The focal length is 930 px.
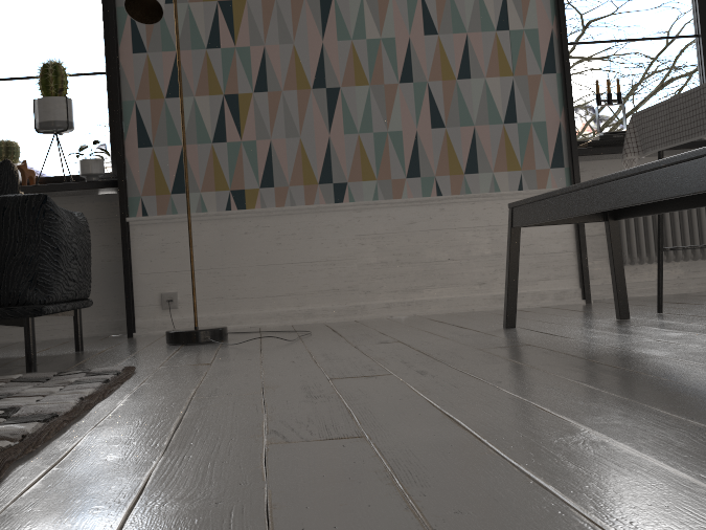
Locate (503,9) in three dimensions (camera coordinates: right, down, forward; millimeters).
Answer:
(782, -1327, 4819)

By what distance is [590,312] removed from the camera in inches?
160

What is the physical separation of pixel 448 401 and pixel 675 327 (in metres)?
1.55

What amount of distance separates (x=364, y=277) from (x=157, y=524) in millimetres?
3735

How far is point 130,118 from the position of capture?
15.1ft

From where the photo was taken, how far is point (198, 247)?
4.64m

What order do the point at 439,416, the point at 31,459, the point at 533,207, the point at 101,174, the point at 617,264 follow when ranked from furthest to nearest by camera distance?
the point at 101,174 > the point at 617,264 > the point at 533,207 > the point at 439,416 > the point at 31,459

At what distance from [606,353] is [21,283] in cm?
181

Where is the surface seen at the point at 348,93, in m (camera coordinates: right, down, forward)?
(-0.02, -0.88, 4.73)

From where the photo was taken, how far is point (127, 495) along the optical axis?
1.14 metres

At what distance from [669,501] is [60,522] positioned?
25.5 inches

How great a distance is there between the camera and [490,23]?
4.81m

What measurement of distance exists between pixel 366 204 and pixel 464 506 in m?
3.72

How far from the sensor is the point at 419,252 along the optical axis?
4.75 m

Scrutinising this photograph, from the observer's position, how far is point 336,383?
2.15 meters

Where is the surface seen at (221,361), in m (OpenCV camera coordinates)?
(-0.42, 0.30, 2.91)

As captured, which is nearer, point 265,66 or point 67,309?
point 67,309

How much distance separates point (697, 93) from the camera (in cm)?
315

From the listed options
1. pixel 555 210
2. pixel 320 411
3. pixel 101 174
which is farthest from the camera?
pixel 101 174

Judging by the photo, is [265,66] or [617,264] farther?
[265,66]

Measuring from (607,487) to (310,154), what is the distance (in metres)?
3.78

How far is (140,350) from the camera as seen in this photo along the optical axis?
363cm

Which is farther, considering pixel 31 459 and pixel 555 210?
pixel 555 210
